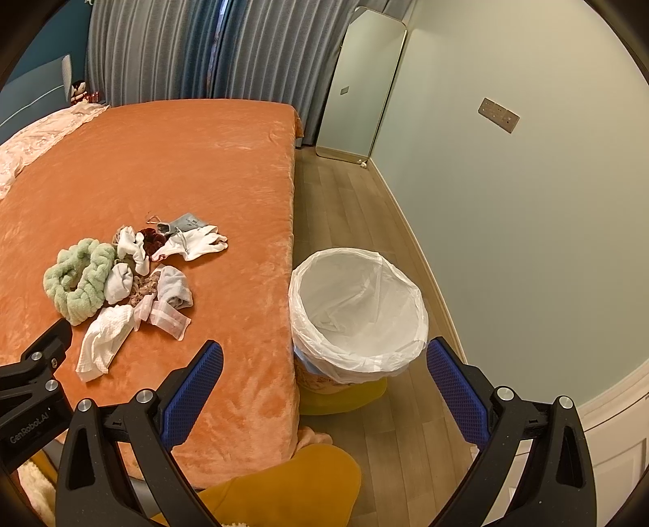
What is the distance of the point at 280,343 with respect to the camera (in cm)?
37.2

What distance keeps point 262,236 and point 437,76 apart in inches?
60.44

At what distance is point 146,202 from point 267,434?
0.574 metres

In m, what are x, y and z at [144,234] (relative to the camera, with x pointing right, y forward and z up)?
(-0.358, 0.397, 0.074)

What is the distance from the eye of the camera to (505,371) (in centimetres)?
72.4

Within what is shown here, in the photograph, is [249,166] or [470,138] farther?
[470,138]

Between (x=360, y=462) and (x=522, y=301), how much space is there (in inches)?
31.33

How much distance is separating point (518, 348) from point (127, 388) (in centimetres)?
108.2

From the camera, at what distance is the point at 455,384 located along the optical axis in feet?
0.270

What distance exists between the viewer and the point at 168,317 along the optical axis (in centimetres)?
30.8

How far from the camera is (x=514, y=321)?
0.726m

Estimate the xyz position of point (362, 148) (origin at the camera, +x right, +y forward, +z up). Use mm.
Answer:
(325, 2070, 1124)

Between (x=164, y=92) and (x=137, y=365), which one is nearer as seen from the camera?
(x=137, y=365)

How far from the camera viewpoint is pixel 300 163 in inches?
71.95

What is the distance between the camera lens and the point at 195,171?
2.008 feet

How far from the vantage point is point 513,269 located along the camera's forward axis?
0.756 metres

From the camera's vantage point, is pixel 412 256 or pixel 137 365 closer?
pixel 137 365
